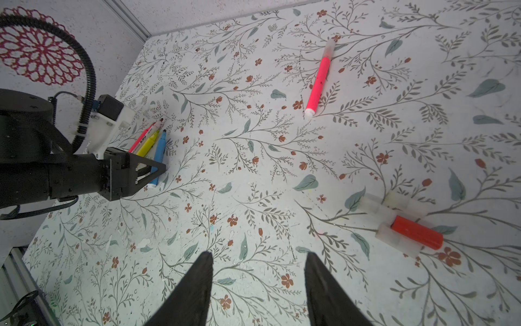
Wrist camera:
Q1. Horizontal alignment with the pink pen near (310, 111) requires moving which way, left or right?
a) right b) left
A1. a

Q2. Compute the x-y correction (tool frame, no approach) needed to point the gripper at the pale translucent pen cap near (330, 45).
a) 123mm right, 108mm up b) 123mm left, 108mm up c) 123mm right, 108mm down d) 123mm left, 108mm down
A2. a

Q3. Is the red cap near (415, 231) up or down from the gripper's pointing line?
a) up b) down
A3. b

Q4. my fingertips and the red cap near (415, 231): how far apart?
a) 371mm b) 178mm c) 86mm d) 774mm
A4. b

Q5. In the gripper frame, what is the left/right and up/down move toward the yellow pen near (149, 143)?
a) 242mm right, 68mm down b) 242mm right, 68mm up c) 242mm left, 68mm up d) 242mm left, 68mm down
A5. d

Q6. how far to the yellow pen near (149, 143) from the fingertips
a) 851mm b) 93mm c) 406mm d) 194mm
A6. c

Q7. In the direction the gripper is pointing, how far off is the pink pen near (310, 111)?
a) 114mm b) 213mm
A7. b

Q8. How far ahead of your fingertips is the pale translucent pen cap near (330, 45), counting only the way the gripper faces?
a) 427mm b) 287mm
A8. b

